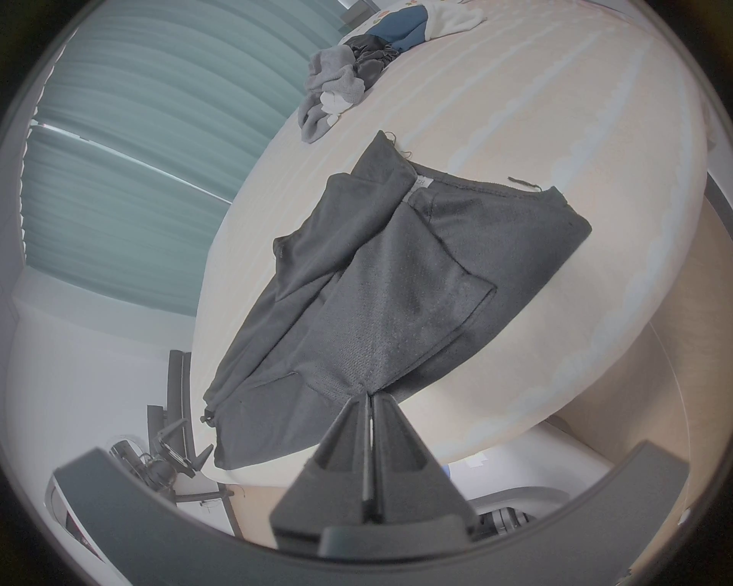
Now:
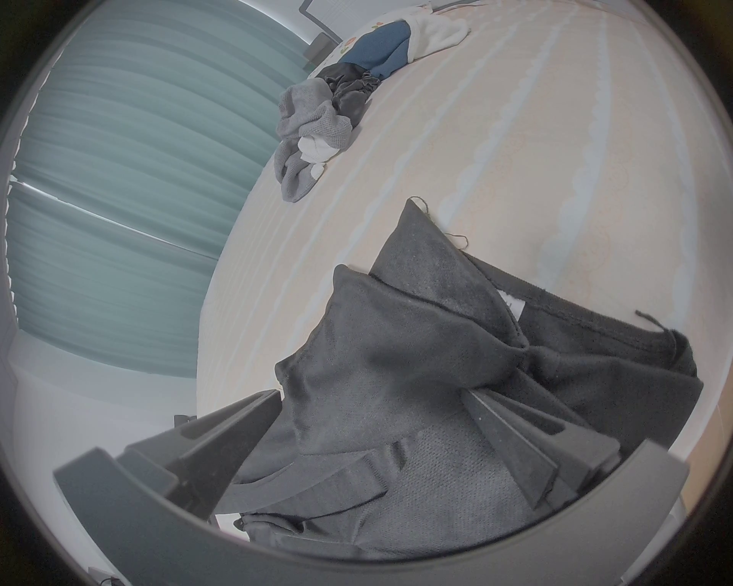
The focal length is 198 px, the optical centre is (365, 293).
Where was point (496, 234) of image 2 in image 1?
[428, 149]
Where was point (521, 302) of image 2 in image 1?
[431, 179]
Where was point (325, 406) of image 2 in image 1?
[302, 262]
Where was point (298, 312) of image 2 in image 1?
[299, 214]
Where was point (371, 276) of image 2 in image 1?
[349, 174]
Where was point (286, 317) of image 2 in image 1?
[289, 220]
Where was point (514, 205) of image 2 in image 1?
[445, 133]
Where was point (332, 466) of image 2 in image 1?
[296, 305]
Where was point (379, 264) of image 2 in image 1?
[355, 168]
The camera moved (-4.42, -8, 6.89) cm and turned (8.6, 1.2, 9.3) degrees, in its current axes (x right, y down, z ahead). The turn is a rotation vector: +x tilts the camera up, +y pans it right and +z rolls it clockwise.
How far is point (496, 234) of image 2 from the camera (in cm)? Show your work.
Same point in image 1: (428, 149)
Lens distortion: too large to triangulate
Estimated depth ≈ 10.3 cm
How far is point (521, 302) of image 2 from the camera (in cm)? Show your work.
Same point in image 1: (431, 179)
Lens distortion: too large to triangulate
Estimated depth ≈ 8.6 cm
